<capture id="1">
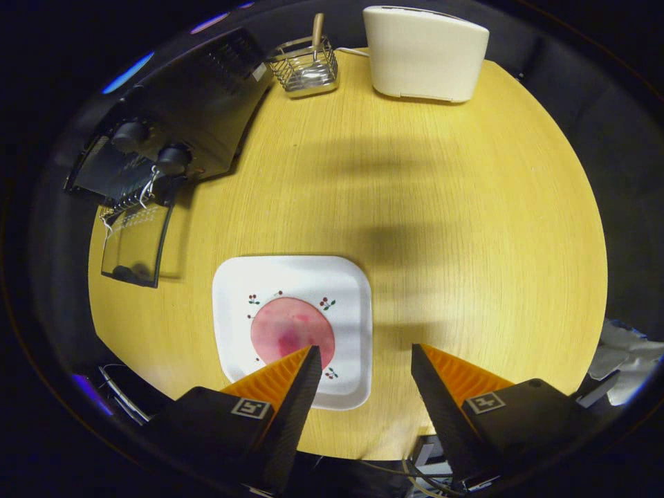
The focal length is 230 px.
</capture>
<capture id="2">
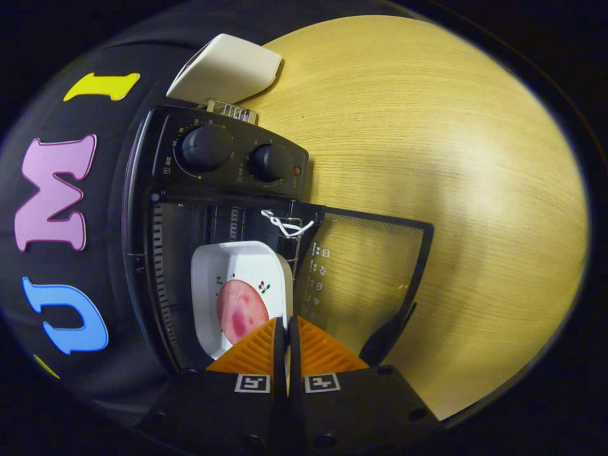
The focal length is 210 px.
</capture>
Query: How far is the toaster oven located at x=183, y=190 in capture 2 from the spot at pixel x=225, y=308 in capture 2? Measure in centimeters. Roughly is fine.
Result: 16
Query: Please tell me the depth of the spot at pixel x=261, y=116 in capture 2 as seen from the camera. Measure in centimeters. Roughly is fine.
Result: 31
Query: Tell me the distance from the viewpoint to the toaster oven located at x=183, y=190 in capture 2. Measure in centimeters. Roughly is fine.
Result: 12
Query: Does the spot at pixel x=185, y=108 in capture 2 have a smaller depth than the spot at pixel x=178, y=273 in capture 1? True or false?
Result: true
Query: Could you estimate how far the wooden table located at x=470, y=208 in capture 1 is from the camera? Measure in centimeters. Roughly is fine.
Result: 17
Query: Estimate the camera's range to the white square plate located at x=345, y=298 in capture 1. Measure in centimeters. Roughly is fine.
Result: 19
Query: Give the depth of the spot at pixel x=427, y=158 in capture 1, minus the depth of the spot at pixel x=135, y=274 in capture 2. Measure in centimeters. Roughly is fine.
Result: 9
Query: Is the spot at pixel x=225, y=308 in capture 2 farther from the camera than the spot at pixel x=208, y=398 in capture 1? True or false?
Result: true
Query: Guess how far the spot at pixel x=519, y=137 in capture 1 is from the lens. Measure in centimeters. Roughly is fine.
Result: 16
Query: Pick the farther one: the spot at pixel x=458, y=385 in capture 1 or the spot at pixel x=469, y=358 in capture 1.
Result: spot at pixel x=469, y=358 in capture 1
